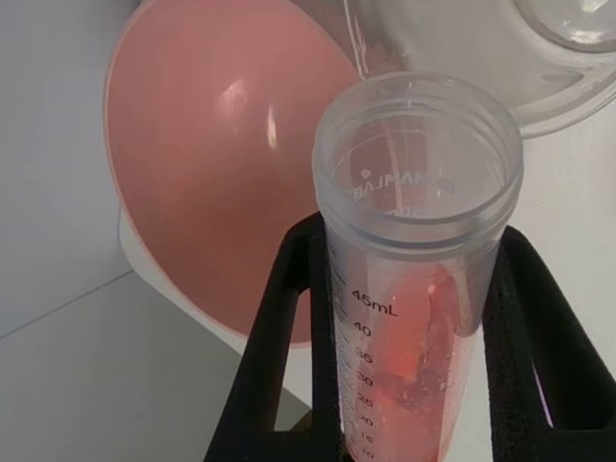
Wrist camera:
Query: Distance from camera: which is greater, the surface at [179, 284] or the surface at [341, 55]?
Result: the surface at [179, 284]
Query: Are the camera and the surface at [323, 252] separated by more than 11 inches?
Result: no
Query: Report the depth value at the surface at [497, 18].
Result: ~9.6 inches
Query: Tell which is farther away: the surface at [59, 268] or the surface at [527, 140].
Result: the surface at [59, 268]
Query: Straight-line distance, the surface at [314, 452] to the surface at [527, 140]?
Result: ~8.3 inches
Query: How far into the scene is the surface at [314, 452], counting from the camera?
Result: ~3.0 inches
